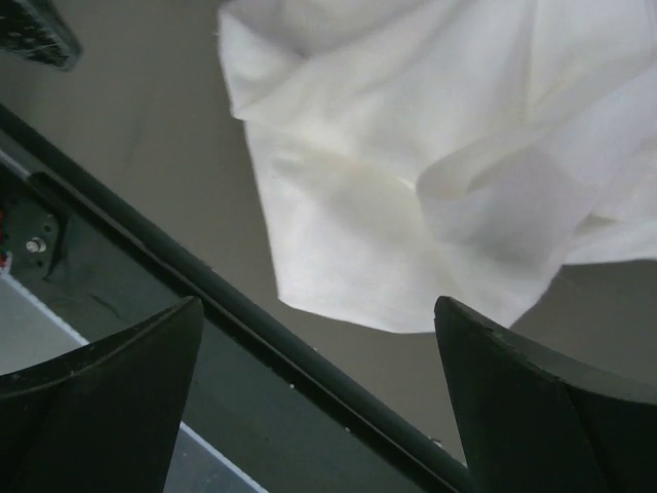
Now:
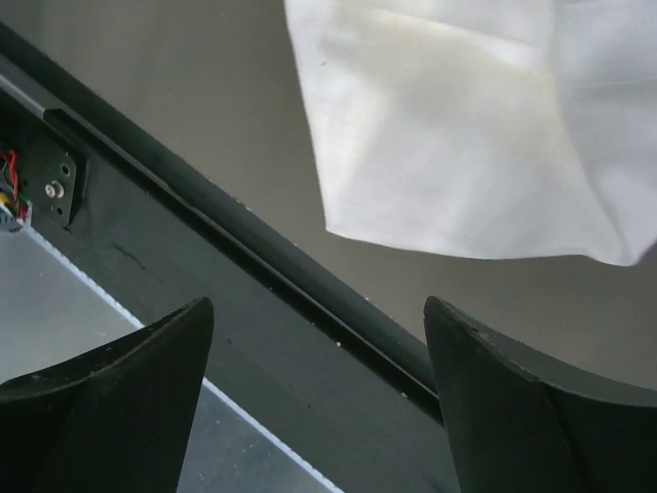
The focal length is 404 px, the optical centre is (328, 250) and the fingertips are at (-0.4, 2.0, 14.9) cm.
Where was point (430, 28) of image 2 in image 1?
[353, 159]
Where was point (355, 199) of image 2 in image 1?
[301, 279]
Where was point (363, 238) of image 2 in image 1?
[307, 309]
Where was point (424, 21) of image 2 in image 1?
[349, 153]
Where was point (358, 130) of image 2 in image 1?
[303, 228]
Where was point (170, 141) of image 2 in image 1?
[147, 209]
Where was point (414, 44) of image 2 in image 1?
[342, 170]
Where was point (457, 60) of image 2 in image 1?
[372, 185]
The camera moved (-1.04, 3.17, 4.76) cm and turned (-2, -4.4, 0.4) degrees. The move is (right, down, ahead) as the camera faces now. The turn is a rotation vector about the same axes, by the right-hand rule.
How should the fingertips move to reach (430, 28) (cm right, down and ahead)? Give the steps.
Same point in image 1: (353, 159)
Lens distortion: small
Without the rotation = (353, 159) rotated by (2, 4.4, -0.4) degrees = (384, 143)
Disparity in y = 143 - 28 = 115 px
Pixels from centre = 143 - 250 = -107 px
Depth = (focal length * move down - pixels from centre * move ahead) / disparity = (404 * 3.17 - (-107) * 4.76) / 115 = (1280.68 - (-509.32)) / 115 = 1790 / 115 = 15.6 cm
Right of the camera = (x - centre x) * depth / focal length = (430 - 328) * 15.6 / 404 = 3.9 cm
Down from the camera = (y - centre y) * depth / focal length = (28 - 250) * 15.6 / 404 = -8.6 cm
Offset = (right, down, depth) - fingertips = (3.9, -8.6, 15.6) - (-0.4, 2.0, 14.9) = (4.3, -10.6, 0.7) cm
Would the fingertips close on that exact spot? no
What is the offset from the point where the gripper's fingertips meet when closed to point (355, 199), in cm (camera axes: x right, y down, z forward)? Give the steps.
Same point in image 1: (301, 279)
Lens distortion: small
Without the rotation = (301, 279) rotated by (2, 4.4, -0.4) degrees = (332, 265)
Disparity in y = 265 - 199 = 66 px
Pixels from centre = 265 - 250 = 15 px
Depth = (focal length * move down - pixels from centre * move ahead) / disparity = (404 * 3.17 - 15 * 4.76) / 66 = (1280.68 - 71.4) / 66 = 1209.28 / 66 = 18.3 cm
Right of the camera = (x - centre x) * depth / focal length = (355 - 328) * 18.3 / 404 = 1.2 cm
Down from the camera = (y - centre y) * depth / focal length = (199 - 250) * 18.3 / 404 = -2.3 cm
Offset = (right, down, depth) - fingertips = (1.2, -2.3, 18.3) - (-0.4, 2.0, 14.9) = (1.6, -4.3, 3.4) cm
Would the fingertips close on that exact spot? no
